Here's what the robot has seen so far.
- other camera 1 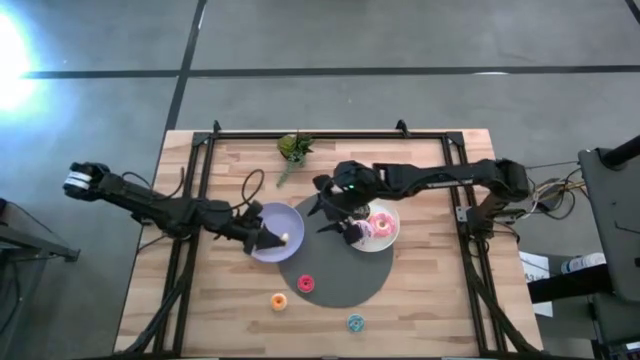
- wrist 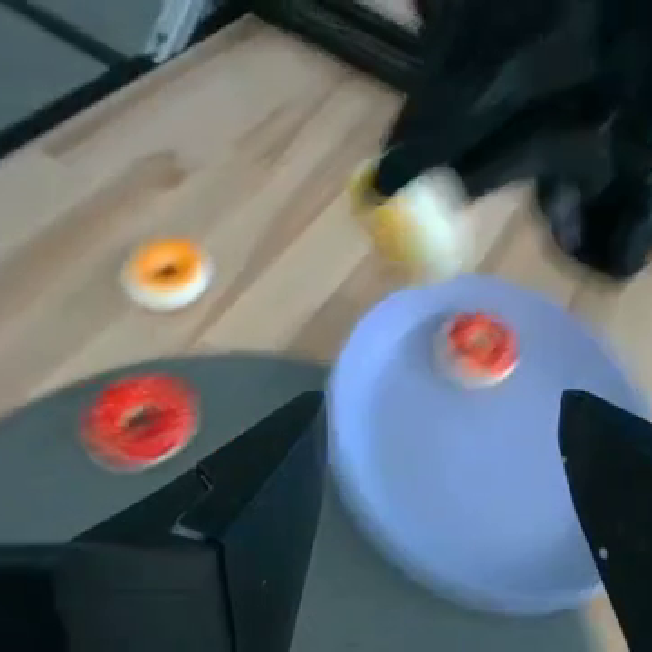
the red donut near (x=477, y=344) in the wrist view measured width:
5.0 cm
